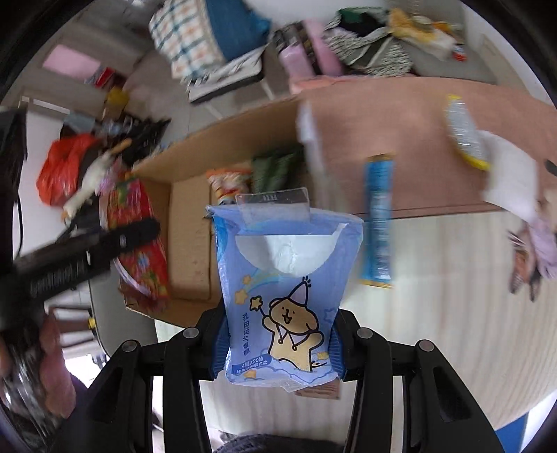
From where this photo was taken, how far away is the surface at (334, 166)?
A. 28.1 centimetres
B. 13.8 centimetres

A. 28.1 centimetres

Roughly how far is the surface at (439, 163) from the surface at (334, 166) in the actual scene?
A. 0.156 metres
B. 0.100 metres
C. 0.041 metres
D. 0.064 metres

A. 0.156 metres

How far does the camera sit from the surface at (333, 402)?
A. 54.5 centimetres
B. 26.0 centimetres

B. 26.0 centimetres

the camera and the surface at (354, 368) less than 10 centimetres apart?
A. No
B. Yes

B. Yes

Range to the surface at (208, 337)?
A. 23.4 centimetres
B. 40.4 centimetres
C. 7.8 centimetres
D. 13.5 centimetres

C. 7.8 centimetres

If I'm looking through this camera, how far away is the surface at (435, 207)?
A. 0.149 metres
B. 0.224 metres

B. 0.224 metres

